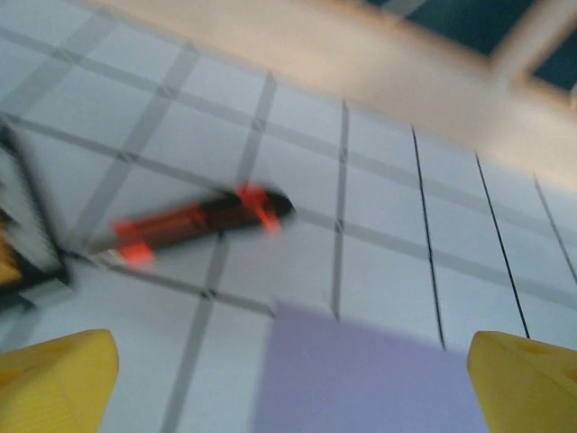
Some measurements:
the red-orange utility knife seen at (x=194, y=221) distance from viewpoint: 27 cm
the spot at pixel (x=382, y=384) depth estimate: 26 cm
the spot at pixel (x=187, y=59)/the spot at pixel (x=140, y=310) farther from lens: the spot at pixel (x=187, y=59)
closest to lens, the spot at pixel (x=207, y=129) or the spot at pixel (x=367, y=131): the spot at pixel (x=207, y=129)
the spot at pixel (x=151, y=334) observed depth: 23 cm
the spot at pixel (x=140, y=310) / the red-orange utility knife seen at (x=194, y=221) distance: 7 cm
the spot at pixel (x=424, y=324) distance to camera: 30 cm
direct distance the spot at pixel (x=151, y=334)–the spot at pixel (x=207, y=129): 20 cm
